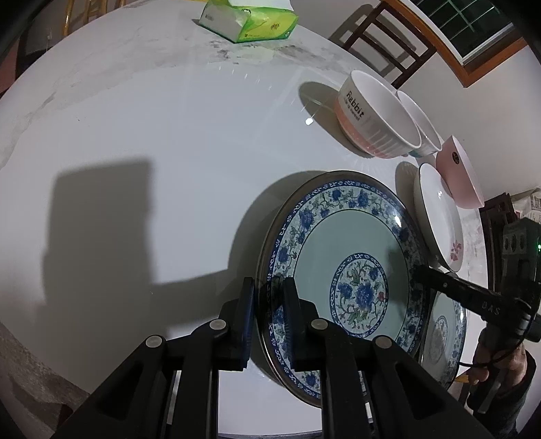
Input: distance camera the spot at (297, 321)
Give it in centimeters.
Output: 7.8 cm
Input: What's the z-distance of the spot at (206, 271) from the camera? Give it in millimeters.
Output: 122 mm
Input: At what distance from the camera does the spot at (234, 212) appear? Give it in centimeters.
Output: 14.2 cm
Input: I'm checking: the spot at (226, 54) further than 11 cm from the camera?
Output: yes
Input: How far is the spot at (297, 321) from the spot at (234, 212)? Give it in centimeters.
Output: 8.7 cm
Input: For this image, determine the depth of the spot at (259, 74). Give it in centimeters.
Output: 20.7 cm
